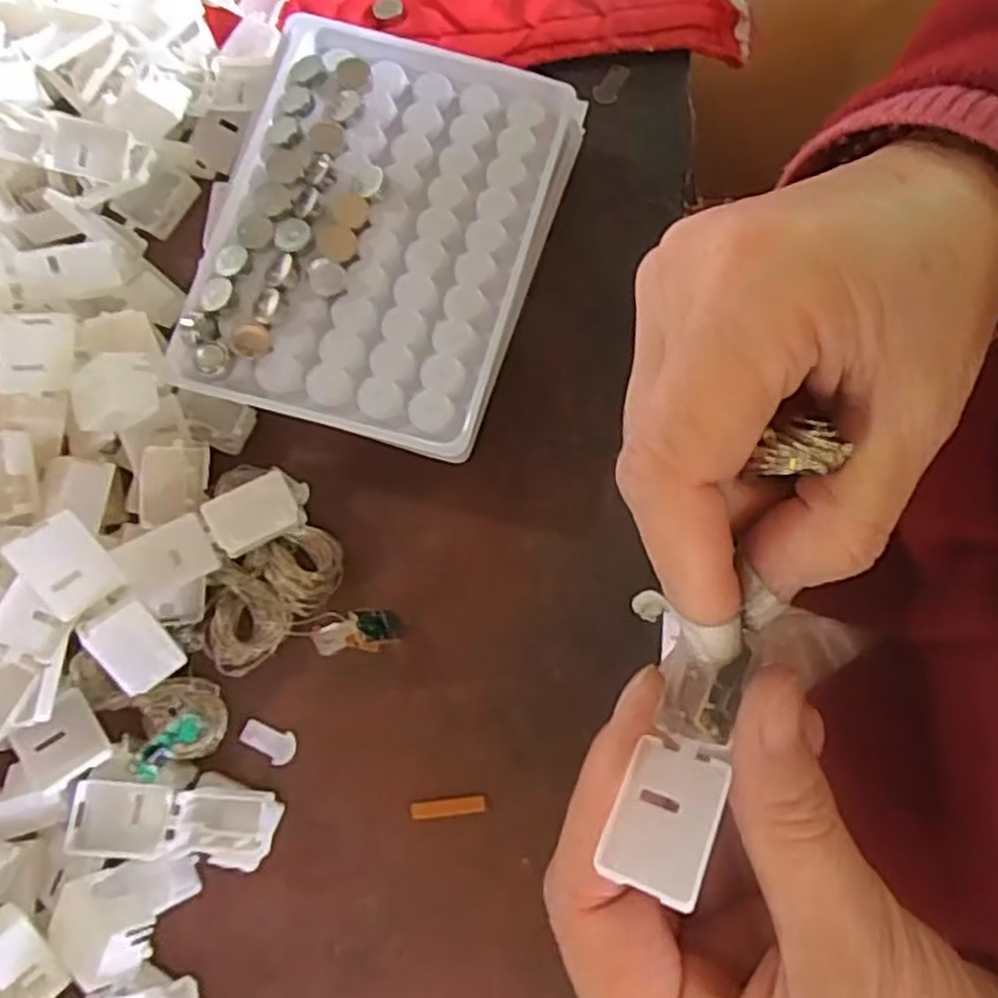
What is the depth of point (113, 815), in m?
0.224
